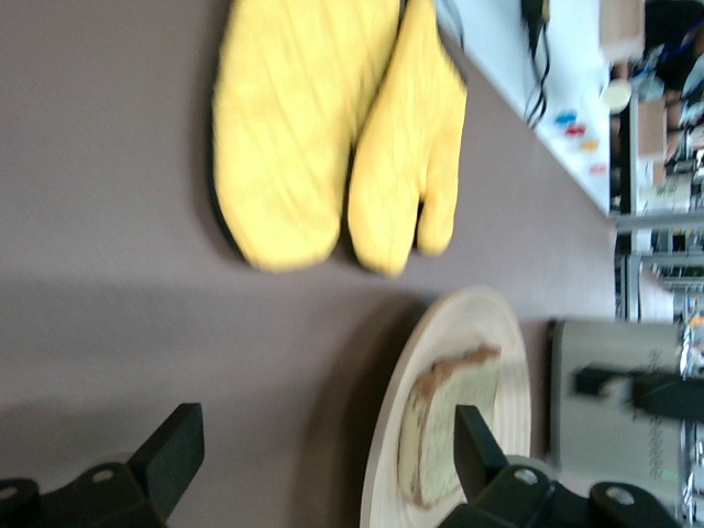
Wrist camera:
please estimate depth for pixel [568, 419]
Answer in meters. Leave out the unit.
Answer:
0.647
Which is the far one, pixel [609, 292] or pixel [403, 24]?
Answer:
pixel [609, 292]
In this image, which is closer: pixel [535, 300] or pixel [224, 310]?
Answer:
pixel [224, 310]
Any idea how far pixel [224, 310] is from pixel [315, 406]? Answer in meters. Leave out the unit.
Answer:
0.093
What's the distance between pixel [111, 356] and pixel [535, 300]? Answer in meters. Leave out the unit.
Answer:
0.591
What's the distance to pixel [111, 356] from the camera position? Answer in meters. Leave out the unit.
Answer:
0.178
what's the real distance pixel [568, 419] to pixel [403, 24]
Answer in meters. Leave out the unit.
Answer:
0.604
What's the camera depth reading for pixel [315, 406]? Answer in meters. Leave out the unit.
Answer:
0.272
